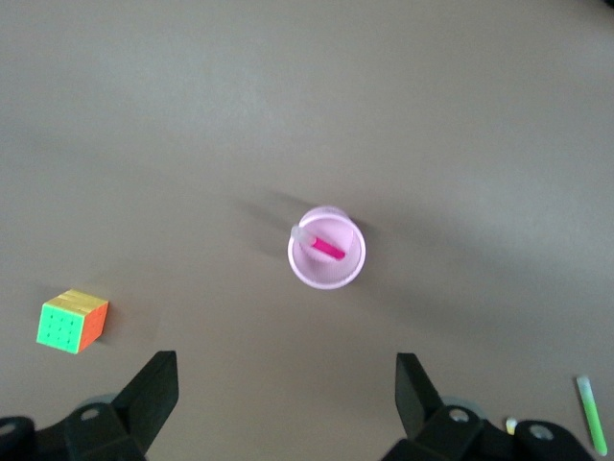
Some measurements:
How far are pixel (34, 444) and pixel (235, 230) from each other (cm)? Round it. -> 43 centimeters
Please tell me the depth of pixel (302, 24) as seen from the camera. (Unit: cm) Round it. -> 47 centimeters
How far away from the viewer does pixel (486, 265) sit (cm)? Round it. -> 52 centimeters
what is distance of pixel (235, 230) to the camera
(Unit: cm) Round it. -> 53 centimeters
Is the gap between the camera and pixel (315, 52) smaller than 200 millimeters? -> No
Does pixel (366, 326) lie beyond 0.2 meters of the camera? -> Yes
